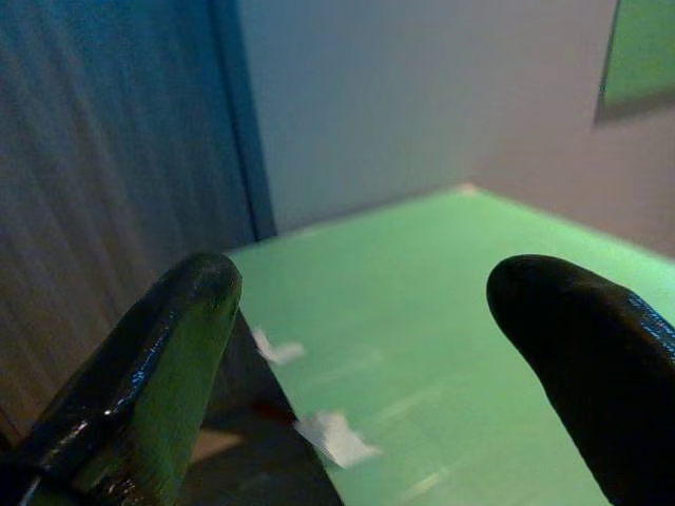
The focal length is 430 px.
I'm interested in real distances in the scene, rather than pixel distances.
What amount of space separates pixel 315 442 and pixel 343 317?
5.86 inches

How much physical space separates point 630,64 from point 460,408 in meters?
0.82

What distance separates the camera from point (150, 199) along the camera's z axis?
698 millimetres

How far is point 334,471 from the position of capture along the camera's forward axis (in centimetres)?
28.6

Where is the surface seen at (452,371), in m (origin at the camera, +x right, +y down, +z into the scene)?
(0.097, 0.107, 0.357)

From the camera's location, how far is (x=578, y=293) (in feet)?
0.25

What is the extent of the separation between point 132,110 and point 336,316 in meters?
0.46

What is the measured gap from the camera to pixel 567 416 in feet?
0.26

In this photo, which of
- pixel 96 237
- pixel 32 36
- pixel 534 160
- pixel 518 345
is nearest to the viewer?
pixel 518 345

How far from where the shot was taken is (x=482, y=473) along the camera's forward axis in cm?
27.5

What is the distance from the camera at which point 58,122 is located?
61.2 cm

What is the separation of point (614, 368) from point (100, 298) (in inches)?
31.34

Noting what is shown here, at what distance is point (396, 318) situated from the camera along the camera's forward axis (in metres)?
0.43

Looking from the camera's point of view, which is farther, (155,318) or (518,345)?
(518,345)

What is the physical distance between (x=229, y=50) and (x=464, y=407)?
50.9 cm

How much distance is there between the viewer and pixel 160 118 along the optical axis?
2.171ft

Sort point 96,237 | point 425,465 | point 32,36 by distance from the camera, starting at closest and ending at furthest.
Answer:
point 425,465
point 32,36
point 96,237

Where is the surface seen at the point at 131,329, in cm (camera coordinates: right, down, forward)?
(-3.2, 1.3, 6.7)

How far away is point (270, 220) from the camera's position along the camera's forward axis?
0.65 metres

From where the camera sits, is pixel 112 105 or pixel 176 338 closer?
pixel 176 338

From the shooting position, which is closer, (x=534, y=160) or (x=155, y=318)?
(x=155, y=318)

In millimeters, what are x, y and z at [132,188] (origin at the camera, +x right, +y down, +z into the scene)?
(-327, -89, 681)

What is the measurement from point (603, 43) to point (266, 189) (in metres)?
0.68
